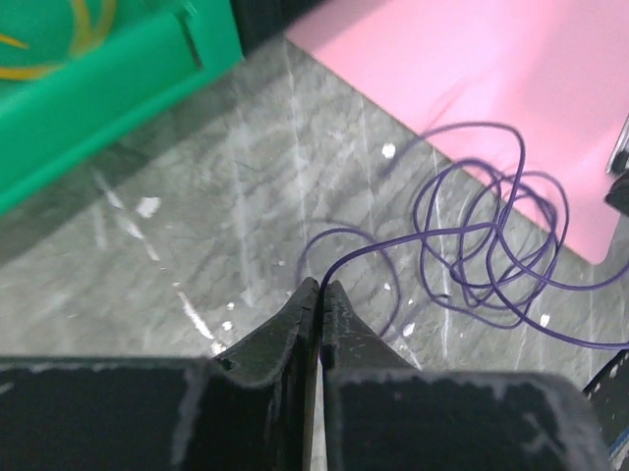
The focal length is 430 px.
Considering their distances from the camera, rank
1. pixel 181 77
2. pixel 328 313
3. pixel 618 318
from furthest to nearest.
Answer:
pixel 618 318 → pixel 181 77 → pixel 328 313

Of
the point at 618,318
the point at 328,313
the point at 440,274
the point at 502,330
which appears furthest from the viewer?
the point at 618,318

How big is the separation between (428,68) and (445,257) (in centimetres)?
9.9

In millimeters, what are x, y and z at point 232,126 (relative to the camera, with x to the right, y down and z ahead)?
(-34, -45, 178)

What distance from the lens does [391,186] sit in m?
0.210

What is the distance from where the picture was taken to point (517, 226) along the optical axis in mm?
246

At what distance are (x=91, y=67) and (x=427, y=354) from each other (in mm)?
202

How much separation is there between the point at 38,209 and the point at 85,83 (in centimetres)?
6.2

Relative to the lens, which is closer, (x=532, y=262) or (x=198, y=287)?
(x=198, y=287)

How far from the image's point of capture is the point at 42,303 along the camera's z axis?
0.161 metres

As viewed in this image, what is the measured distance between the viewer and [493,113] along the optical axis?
22.7 cm

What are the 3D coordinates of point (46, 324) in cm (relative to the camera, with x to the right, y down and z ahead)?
(-9.9, 3.3, 16.2)

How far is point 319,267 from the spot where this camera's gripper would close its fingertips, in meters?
0.052

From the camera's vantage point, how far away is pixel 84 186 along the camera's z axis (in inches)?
6.37

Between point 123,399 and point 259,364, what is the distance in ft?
0.149

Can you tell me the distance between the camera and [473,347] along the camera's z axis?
0.801 feet

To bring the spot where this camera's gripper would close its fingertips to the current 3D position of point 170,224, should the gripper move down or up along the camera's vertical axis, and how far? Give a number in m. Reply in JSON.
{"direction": "up", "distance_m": 0.023}

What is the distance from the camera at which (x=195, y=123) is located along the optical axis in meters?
0.173

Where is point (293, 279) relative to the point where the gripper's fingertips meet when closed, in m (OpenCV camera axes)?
(-0.013, 0.002, 0.048)

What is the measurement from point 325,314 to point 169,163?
100 mm

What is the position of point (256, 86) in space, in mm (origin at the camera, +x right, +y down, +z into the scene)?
(-24, -63, 180)

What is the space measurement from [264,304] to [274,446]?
137 millimetres

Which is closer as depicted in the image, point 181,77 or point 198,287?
point 181,77

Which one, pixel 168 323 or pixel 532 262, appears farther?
pixel 532 262

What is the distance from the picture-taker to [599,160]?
0.264 meters

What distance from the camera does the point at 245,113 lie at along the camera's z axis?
180 mm

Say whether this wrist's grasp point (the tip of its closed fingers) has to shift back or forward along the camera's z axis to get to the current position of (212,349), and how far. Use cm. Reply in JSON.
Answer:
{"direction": "forward", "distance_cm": 3.8}
